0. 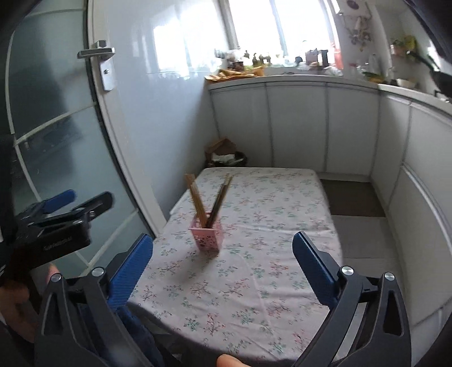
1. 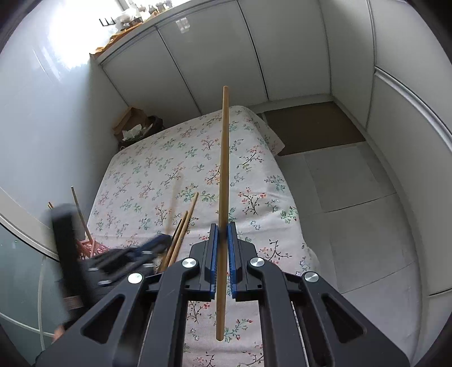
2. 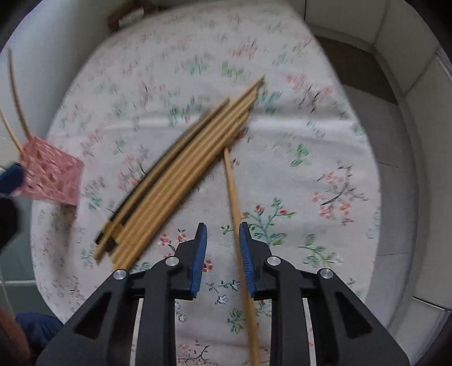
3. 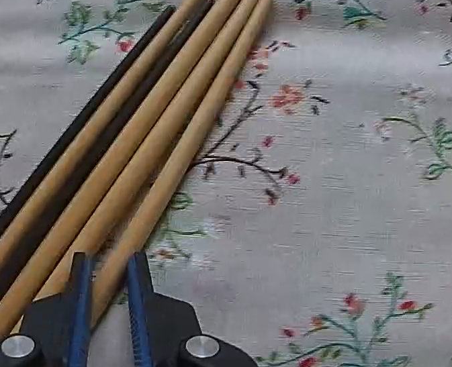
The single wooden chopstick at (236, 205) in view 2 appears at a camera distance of 13.8 centimeters.
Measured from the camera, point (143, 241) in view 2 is 14.4 centimeters away.
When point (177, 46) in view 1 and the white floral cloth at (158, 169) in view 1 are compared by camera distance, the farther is point (177, 46) in view 1.
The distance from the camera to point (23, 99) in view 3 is 13.5 centimeters.
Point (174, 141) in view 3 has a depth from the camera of 13.1 centimeters.
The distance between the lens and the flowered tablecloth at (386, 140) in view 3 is 13.1 centimeters.
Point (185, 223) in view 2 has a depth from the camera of 14.6 centimeters.
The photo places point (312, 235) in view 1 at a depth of 51.9 centimeters.
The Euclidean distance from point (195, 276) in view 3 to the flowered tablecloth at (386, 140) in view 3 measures 7.6 centimeters.
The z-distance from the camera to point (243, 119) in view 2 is 15.4 centimeters.
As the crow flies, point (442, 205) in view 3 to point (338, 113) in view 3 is 4.8 centimeters.
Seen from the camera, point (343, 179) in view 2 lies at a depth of 12.6 centimeters.
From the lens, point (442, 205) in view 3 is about 12.7 centimeters away.
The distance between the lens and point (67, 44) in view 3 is 13.8 centimeters.
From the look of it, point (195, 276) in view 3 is 12.6 centimeters from the camera.
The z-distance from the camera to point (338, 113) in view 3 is 13.3 centimeters.
